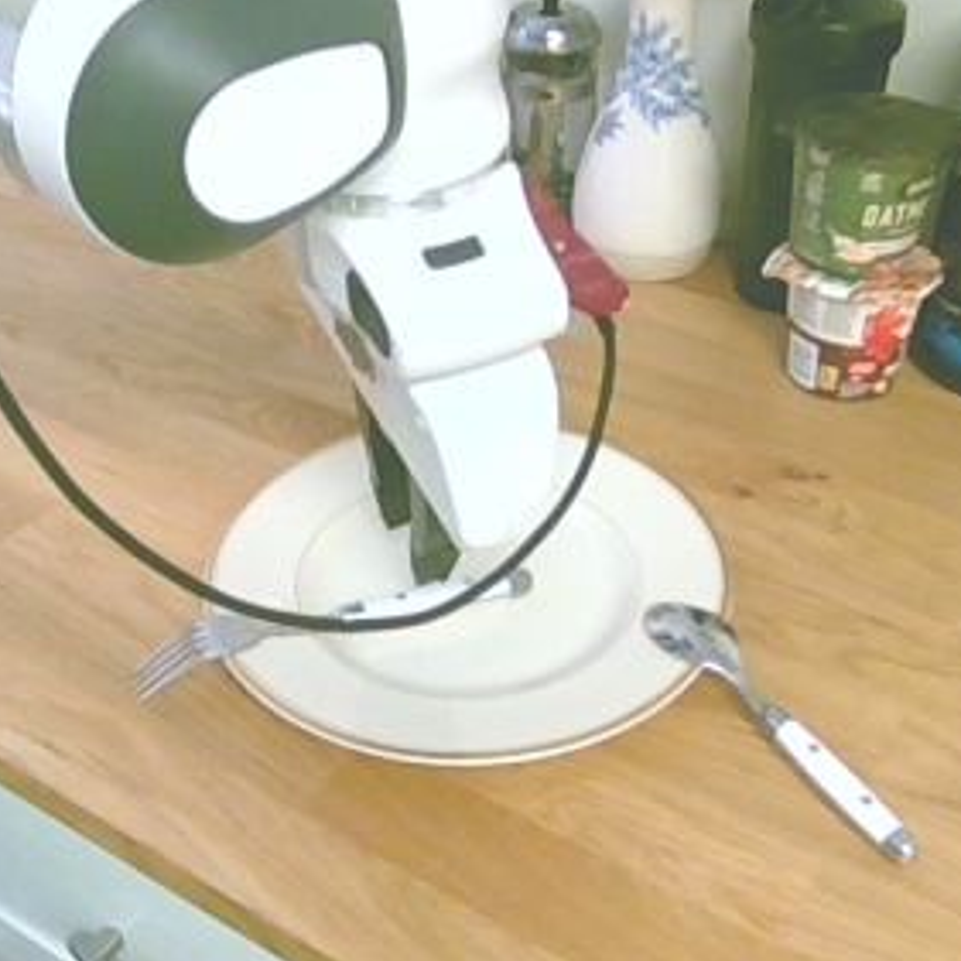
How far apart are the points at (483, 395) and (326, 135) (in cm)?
11.1
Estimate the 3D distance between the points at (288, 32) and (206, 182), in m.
0.045
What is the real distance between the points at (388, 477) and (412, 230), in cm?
17.6
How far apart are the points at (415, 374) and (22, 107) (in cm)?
14.5
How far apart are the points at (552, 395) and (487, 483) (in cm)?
3.9
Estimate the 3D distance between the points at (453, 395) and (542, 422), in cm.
3.5
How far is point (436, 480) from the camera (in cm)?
50.1
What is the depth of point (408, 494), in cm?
57.8
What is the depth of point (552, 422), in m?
0.473
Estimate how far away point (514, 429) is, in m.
0.468
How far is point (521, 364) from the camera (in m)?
0.465
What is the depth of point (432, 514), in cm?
57.8
